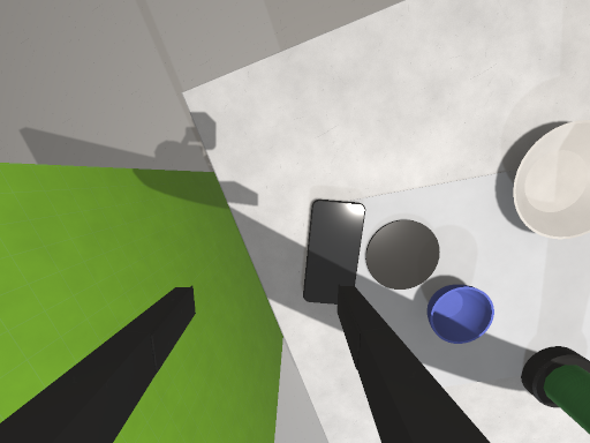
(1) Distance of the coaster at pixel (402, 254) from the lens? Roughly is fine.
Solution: Along the camera's viewing axis, the coaster at pixel (402, 254) is 0.32 meters out.
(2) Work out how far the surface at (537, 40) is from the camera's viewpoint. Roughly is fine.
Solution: The range from the camera to the surface at (537, 40) is 0.28 meters.
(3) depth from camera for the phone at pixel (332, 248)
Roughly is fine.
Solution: The depth of the phone at pixel (332, 248) is 0.32 meters.
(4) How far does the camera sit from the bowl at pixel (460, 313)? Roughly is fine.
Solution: The bowl at pixel (460, 313) has a depth from the camera of 0.34 meters.
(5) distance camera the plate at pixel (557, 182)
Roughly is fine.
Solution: The distance between the camera and the plate at pixel (557, 182) comes out to 0.30 meters.
